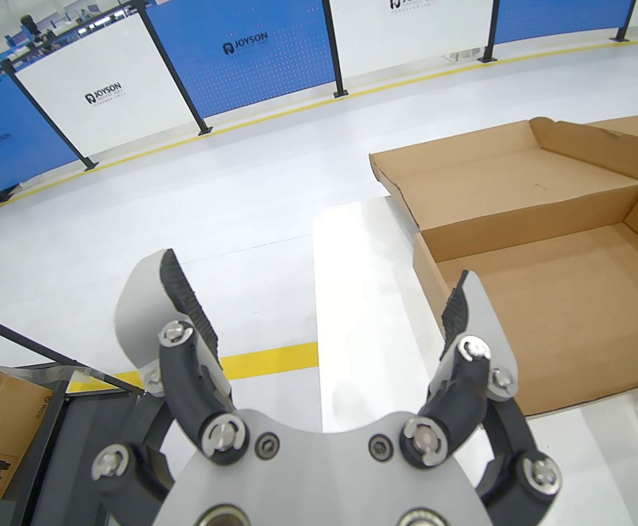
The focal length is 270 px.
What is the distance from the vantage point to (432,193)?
0.41m

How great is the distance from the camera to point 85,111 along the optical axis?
2.36 metres

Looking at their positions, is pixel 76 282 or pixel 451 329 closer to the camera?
pixel 451 329

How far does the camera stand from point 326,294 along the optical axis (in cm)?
38.0

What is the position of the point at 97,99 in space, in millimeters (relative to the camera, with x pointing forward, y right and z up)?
(2314, -2037, 1502)

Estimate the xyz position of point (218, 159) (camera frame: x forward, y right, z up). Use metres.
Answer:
(2.216, -0.839, 0.866)

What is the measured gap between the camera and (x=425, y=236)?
0.34 metres

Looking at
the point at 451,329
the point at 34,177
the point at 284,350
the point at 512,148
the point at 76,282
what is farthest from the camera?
the point at 34,177

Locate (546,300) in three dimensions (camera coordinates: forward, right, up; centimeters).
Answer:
(30.9, 27.1, -4.5)

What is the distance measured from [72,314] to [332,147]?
191.8 centimetres

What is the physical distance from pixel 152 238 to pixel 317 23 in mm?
2201

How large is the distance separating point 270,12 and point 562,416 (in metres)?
2.94

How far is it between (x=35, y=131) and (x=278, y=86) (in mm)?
2365

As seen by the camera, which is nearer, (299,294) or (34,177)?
(299,294)

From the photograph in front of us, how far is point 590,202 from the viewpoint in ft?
1.07

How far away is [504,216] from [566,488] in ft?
0.93

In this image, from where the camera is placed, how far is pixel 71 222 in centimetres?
203.5

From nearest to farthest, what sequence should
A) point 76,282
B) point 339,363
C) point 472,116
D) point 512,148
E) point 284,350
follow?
point 339,363 < point 512,148 < point 284,350 < point 76,282 < point 472,116

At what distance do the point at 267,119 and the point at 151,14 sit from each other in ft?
3.96

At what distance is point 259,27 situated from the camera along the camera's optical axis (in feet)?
7.09

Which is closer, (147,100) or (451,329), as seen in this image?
(451,329)

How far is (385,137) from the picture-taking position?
1.93m

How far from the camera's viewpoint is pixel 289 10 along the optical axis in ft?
6.83
